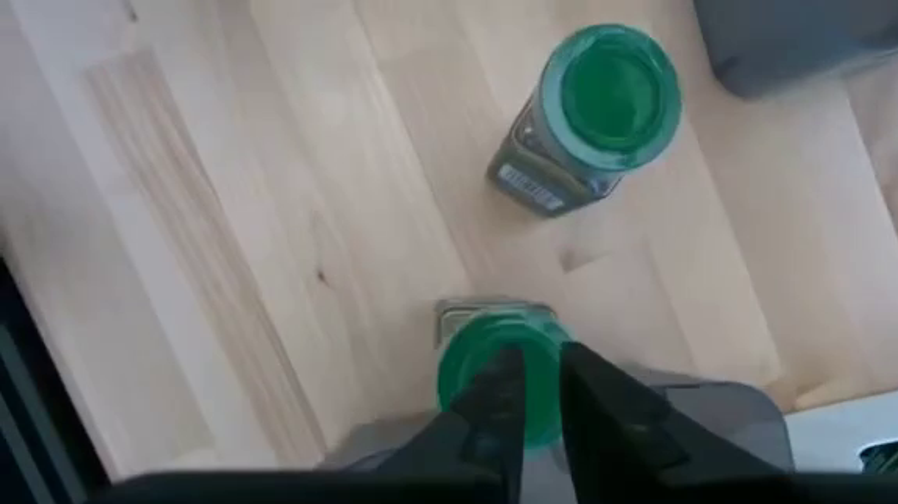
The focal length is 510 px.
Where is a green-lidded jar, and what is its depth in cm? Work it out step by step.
Position in the image: (598, 119)
Edges: (534, 91), (653, 157)
Size in pixels = sqrt((653 - 534)^2 + (157 - 91)^2) = 136 px
True size ≈ 4.1 cm
Distance from the camera = focal length * true size / size in pixels = 510 * 4.1 / 136 = 15.4 cm
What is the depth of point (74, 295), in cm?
22.8
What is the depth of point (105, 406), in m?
0.231
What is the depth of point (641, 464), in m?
0.067
